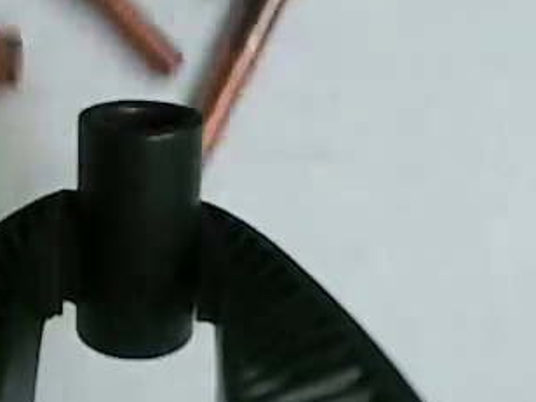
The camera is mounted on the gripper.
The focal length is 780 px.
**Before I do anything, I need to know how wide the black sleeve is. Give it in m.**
About 0.018 m across.

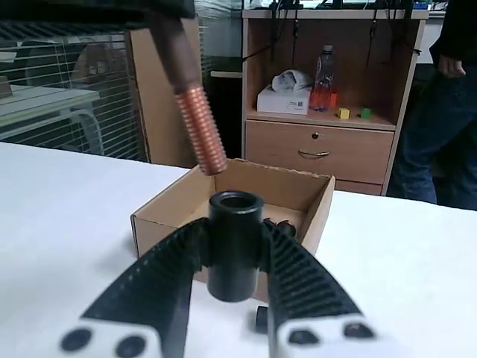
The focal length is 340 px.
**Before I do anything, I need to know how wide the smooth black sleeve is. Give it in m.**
About 0.020 m across.

